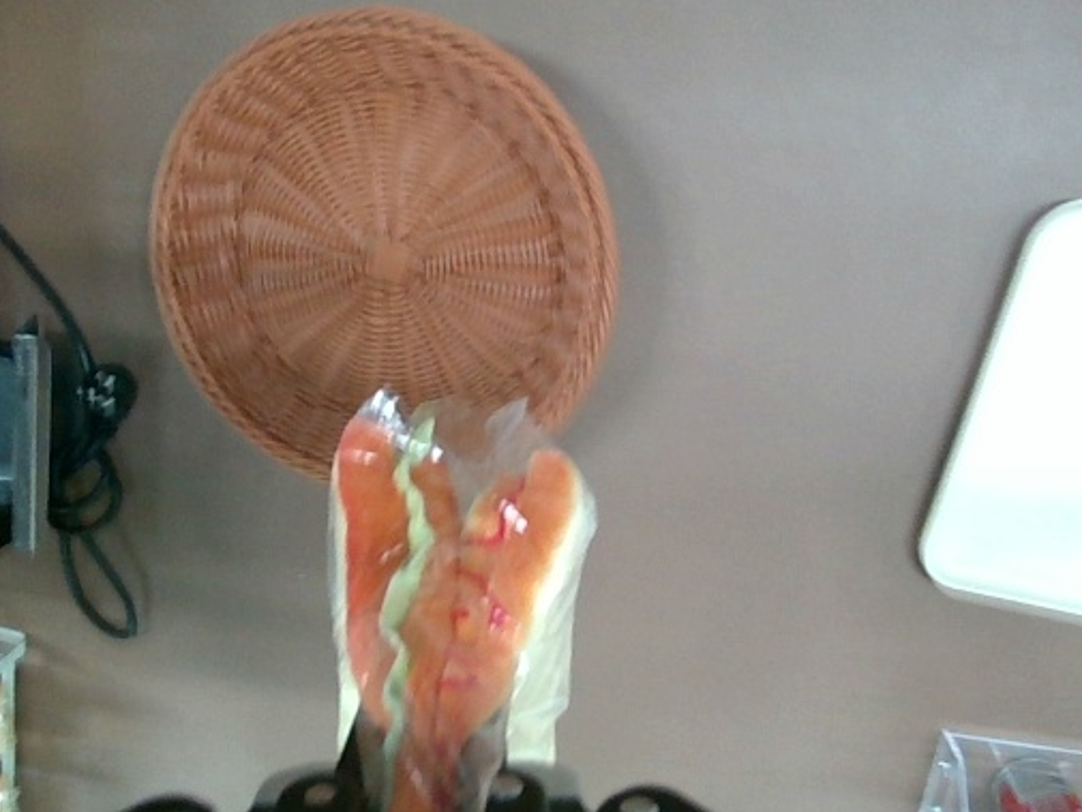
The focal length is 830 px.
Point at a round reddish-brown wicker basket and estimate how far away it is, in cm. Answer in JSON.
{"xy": [382, 204], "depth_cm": 52.5}
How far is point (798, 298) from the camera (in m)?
0.532
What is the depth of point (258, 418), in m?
0.552
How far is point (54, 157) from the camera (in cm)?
56.0
